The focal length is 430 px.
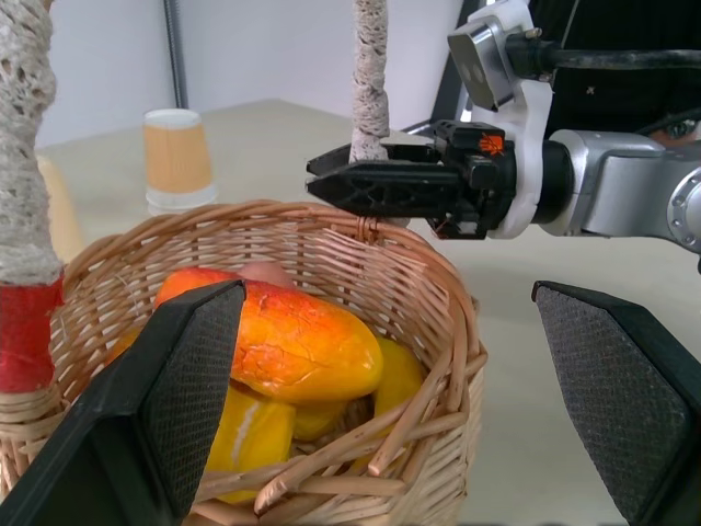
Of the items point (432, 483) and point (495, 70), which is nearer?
point (432, 483)

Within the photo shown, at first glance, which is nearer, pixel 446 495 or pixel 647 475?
pixel 647 475

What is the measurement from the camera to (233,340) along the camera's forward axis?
96 mm

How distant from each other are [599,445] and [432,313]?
14.4 centimetres

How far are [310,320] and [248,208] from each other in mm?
100

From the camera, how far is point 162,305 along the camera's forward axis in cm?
8.0

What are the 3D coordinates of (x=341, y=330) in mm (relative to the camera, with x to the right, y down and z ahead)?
(-4, 29, 188)

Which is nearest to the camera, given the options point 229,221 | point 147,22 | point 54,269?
point 54,269

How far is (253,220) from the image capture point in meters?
0.262

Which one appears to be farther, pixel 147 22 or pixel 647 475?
pixel 147 22

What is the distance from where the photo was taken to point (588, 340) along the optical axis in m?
0.080

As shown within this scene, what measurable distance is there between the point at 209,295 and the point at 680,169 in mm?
219

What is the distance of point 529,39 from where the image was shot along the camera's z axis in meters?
0.179

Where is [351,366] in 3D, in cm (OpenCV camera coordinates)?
(0.0, 4.3, 18.4)

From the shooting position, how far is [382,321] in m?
0.263

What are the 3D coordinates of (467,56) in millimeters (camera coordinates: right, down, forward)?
(54, -95, 196)

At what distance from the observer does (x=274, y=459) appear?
172 mm

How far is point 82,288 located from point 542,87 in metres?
0.232

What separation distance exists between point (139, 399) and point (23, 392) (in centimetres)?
7.2

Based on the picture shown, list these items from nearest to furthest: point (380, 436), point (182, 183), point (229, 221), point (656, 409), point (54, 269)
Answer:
point (656, 409) → point (54, 269) → point (380, 436) → point (229, 221) → point (182, 183)

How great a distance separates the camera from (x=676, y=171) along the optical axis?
0.199 metres

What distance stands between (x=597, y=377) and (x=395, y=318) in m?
0.178

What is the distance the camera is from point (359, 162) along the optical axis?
0.209 metres
